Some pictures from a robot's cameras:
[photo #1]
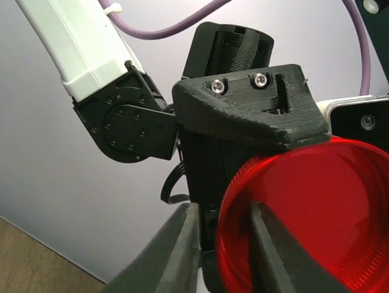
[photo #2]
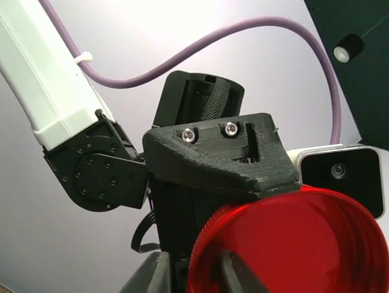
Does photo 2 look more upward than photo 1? yes
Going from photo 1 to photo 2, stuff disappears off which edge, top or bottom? bottom
